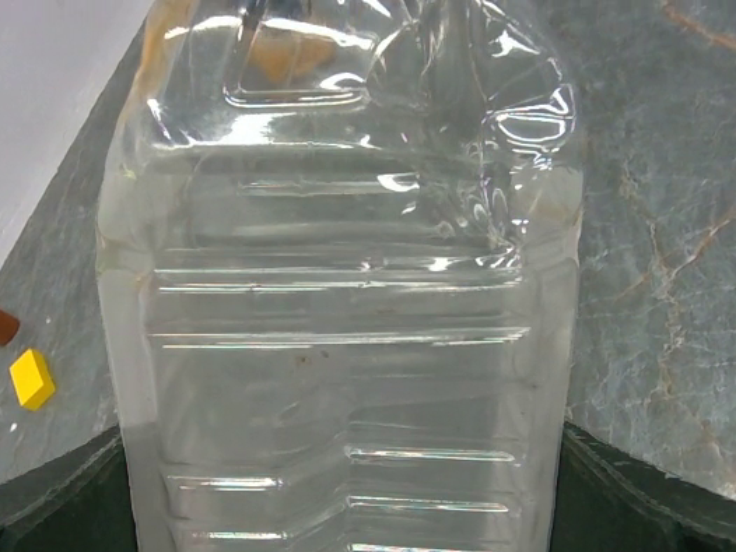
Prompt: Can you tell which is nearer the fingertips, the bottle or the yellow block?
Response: Looks like the bottle.

